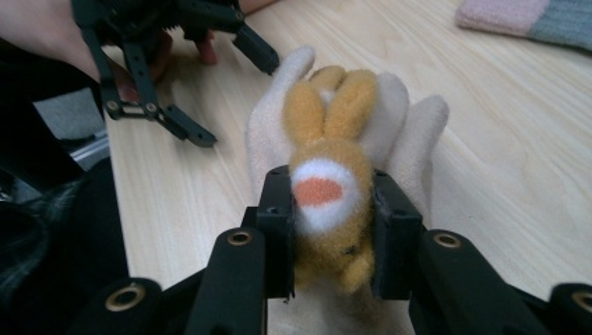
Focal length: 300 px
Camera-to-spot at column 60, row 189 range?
It's about 0.306m away.

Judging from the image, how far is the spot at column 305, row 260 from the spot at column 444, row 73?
It comes to 0.199m.

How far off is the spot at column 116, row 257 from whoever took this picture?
It's 0.268m away.

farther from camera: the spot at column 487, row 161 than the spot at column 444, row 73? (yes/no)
No

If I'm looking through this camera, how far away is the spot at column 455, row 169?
It's 0.185m away.

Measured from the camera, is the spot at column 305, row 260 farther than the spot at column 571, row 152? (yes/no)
No

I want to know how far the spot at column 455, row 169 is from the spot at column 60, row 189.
Close to 0.358m.

